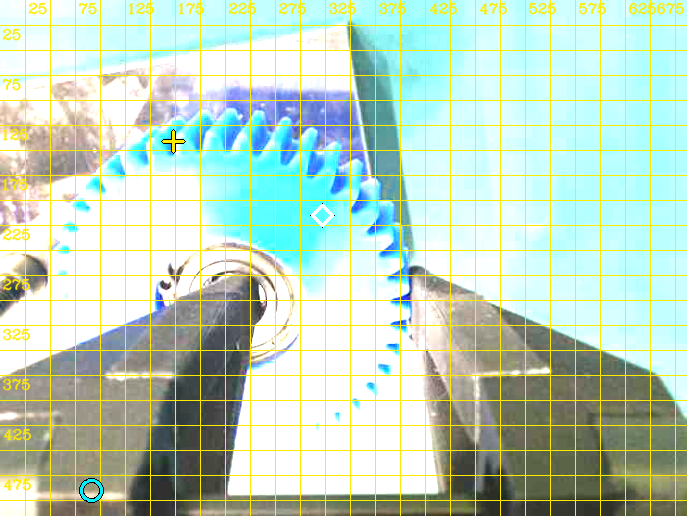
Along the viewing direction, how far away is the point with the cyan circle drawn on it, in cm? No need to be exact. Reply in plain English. In this image, the depth of the point with the cyan circle drawn on it is roughly 8 centimetres.
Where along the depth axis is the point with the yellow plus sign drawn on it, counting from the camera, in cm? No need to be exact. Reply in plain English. The z-distance from the camera to the point with the yellow plus sign drawn on it is 15 centimetres.
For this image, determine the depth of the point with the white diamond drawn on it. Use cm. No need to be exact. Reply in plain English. From the lens, the point with the white diamond drawn on it is about 15 centimetres away.
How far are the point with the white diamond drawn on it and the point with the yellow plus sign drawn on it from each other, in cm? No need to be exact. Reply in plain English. Straight-line distance, the point with the white diamond drawn on it to the point with the yellow plus sign drawn on it: 4 centimetres.
